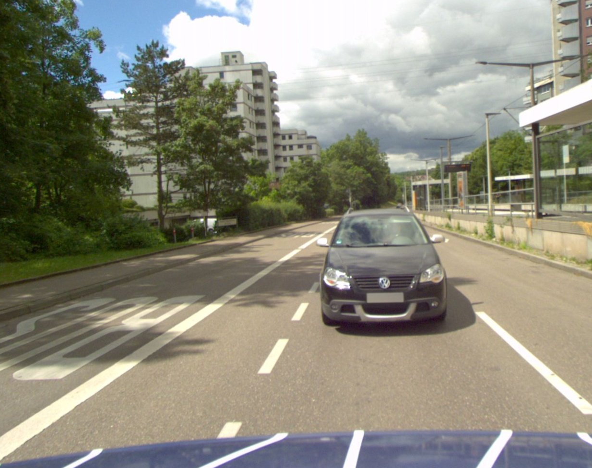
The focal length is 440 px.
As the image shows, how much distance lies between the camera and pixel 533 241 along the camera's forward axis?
38.5 ft

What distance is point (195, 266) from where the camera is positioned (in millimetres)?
14216

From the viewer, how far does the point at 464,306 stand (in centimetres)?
681

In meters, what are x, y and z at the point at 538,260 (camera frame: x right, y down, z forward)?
(6.31, 0.69, 10.51)

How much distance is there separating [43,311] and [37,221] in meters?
11.9

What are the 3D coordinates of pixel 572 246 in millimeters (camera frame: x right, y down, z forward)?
(6504, 294, 9390)

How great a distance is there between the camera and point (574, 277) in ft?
27.0

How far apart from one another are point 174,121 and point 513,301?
1123 inches

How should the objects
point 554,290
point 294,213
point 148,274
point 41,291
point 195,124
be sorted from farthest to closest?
point 294,213 → point 195,124 → point 148,274 → point 41,291 → point 554,290

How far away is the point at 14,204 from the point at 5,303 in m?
10.3

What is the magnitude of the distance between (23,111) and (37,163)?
4.86m

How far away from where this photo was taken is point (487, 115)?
623 inches

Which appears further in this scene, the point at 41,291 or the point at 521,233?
the point at 521,233

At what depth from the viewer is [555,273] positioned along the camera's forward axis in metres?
9.11

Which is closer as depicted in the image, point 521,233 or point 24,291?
point 24,291

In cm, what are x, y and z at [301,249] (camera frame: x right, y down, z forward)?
(40, 61, 1742)

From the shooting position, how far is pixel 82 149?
73.1 feet

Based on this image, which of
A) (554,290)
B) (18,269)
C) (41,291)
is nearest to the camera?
(554,290)

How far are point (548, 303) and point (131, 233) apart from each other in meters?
18.2

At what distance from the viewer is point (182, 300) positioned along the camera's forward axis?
8.86m

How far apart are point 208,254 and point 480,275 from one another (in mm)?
10036

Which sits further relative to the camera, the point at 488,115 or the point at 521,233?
the point at 488,115

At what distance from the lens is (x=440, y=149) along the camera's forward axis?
87.0ft
